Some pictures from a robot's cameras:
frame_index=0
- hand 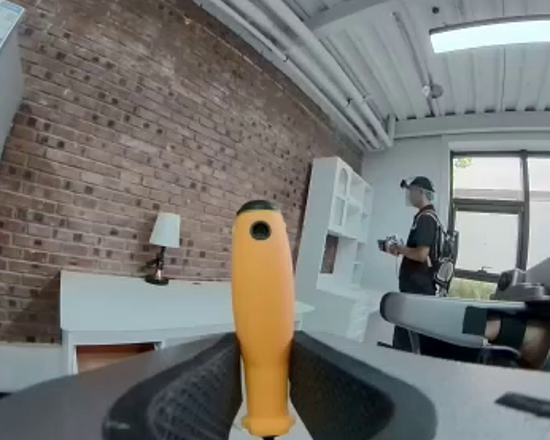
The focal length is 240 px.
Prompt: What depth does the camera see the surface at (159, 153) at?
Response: 4.1 feet.

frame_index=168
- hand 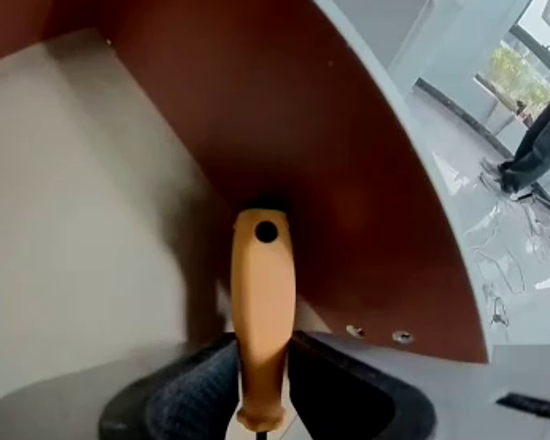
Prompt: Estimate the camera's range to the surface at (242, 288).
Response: 0.3 feet.

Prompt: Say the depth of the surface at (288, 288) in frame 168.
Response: 0.3 feet.

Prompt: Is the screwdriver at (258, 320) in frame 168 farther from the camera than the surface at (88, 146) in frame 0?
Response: No.

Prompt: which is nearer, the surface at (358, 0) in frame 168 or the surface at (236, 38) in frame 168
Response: The surface at (236, 38) in frame 168.

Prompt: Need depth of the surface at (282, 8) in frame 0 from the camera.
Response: 4.2 feet.

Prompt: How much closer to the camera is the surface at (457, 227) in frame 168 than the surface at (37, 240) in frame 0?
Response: 2.4 feet.

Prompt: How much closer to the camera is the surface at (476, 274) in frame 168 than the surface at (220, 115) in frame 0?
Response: 4.8 feet.

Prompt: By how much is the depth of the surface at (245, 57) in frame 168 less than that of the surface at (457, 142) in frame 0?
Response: 8.3 feet.

